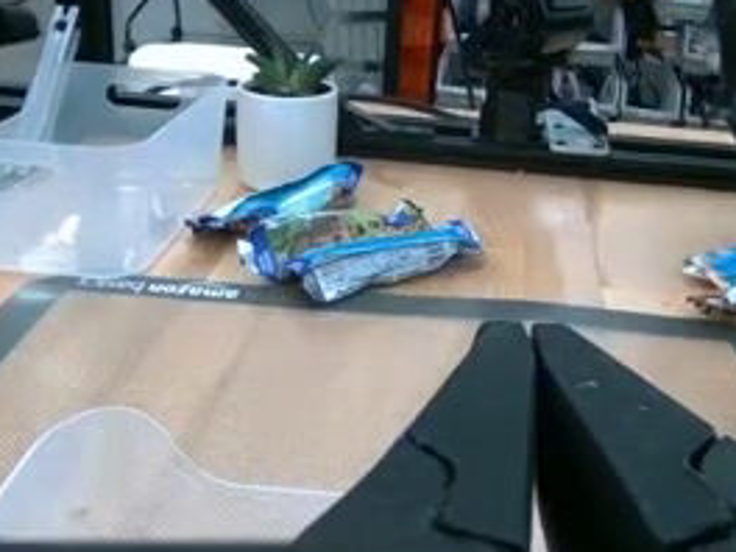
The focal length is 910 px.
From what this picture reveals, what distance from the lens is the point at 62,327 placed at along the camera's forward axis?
497mm

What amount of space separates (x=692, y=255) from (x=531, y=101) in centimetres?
20.5

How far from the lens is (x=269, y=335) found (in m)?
0.500

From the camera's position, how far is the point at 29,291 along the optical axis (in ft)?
1.740

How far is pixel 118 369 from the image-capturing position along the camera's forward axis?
0.464 m

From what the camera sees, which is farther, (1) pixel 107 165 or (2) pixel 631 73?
(2) pixel 631 73

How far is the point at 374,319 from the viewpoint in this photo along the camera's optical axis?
0.520m

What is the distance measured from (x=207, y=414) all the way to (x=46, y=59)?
385mm

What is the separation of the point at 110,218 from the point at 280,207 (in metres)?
0.114

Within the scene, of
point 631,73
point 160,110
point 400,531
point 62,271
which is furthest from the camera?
point 631,73

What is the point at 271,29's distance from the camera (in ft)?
2.393

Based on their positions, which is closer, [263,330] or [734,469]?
[734,469]

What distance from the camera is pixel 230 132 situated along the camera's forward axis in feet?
2.505

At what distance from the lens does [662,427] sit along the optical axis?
0.074m

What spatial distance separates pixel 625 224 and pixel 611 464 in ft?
2.032

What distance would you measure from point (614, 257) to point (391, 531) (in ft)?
1.882

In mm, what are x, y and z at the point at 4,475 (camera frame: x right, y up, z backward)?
(-149, -81, -392)

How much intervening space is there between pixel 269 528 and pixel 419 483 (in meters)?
0.314

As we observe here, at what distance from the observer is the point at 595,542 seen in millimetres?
76

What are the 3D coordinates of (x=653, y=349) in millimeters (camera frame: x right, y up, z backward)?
(161, -41, -499)

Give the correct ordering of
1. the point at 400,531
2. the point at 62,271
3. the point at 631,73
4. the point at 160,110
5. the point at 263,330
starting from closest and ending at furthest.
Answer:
the point at 400,531
the point at 263,330
the point at 62,271
the point at 160,110
the point at 631,73

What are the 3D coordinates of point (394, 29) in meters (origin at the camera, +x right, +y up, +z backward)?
(0.086, 0.771, -2.765)

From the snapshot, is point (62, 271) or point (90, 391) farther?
point (62, 271)
